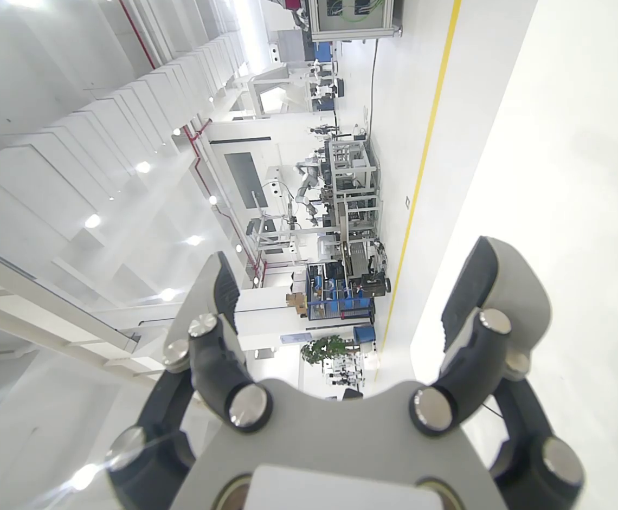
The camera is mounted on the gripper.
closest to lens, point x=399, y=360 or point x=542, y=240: point x=542, y=240
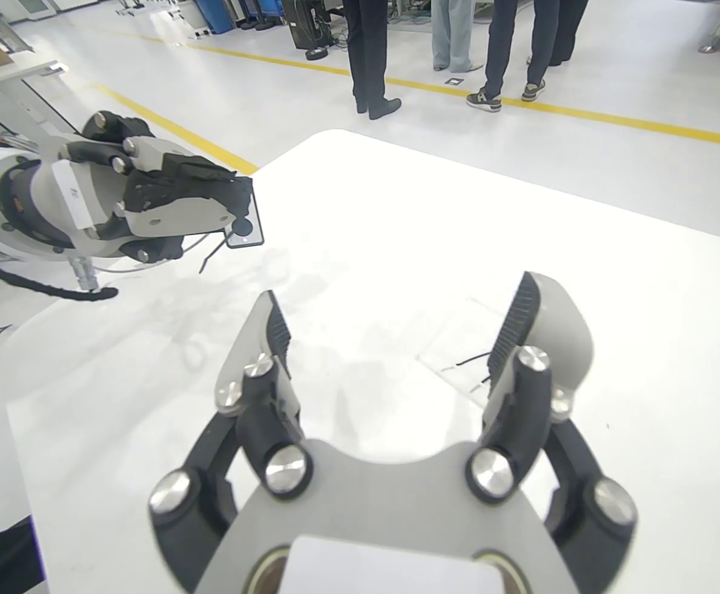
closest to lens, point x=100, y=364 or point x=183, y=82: point x=100, y=364
